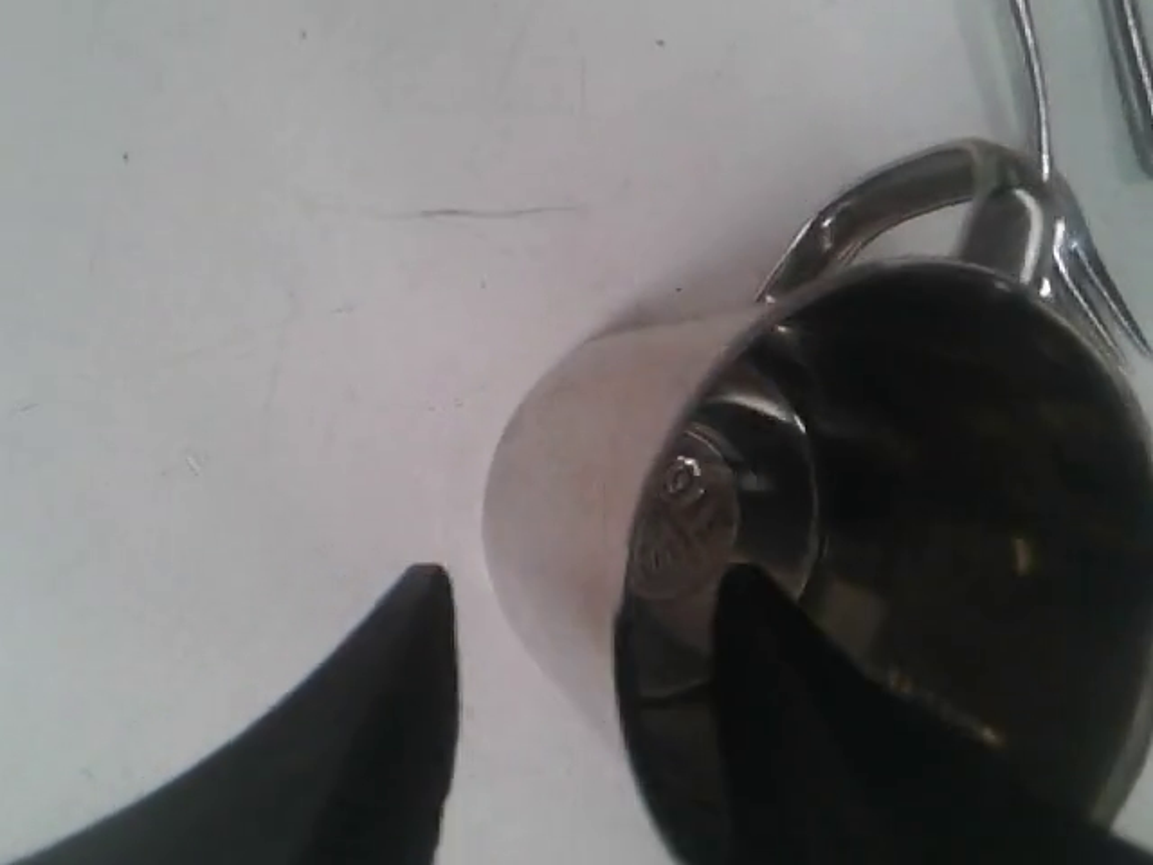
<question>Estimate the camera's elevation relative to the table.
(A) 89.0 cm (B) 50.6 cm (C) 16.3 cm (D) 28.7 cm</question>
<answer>(C)</answer>
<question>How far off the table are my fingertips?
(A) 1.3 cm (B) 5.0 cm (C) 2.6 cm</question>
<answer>(B)</answer>
